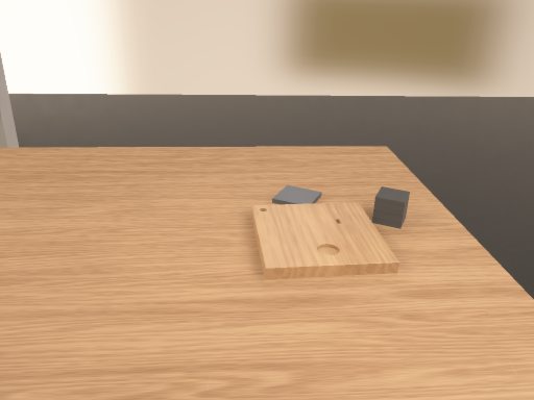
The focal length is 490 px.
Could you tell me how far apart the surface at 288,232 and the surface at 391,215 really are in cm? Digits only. 11.9
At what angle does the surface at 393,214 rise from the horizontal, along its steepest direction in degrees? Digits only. 90
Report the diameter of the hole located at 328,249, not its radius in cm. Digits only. 2.1
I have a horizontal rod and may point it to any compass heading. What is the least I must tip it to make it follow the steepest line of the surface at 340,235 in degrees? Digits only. 0
